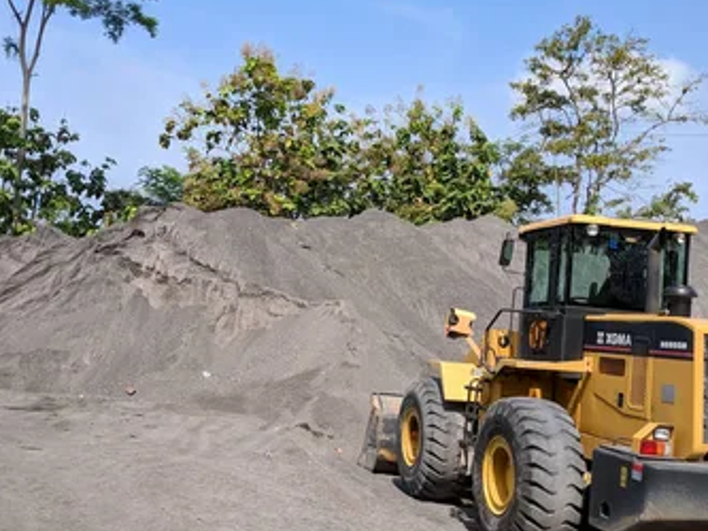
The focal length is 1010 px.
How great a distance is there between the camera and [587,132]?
33.1 meters

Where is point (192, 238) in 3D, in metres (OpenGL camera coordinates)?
(-3.40, 0.56, -21.21)

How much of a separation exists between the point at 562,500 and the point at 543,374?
1.85 m

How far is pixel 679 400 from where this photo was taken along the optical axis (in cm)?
778

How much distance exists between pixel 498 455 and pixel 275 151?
76.6ft

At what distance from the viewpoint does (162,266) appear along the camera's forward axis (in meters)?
20.8

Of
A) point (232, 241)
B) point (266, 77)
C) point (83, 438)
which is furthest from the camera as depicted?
point (266, 77)

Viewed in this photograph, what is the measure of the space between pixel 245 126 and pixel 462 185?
7707 millimetres

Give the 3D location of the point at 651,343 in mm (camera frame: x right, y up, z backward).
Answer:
(2354, -616, -8033)

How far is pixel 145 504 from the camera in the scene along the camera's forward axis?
30.2ft

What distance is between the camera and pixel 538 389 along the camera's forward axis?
9.60 m

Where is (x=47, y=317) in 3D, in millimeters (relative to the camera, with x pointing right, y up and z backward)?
(-6403, -1091, -20987)

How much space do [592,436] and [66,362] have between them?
13.0 metres

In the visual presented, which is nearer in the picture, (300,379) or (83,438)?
(83,438)

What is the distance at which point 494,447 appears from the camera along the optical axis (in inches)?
342

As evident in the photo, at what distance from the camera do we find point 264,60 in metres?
31.3

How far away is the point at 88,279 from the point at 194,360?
4478 mm

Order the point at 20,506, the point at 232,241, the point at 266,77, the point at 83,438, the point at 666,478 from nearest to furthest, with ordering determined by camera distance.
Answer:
the point at 666,478, the point at 20,506, the point at 83,438, the point at 232,241, the point at 266,77

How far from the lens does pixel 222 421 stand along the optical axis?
15156 mm

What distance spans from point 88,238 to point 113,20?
8.84 meters

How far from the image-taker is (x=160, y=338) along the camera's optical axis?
63.4 ft

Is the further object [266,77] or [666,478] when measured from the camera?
[266,77]
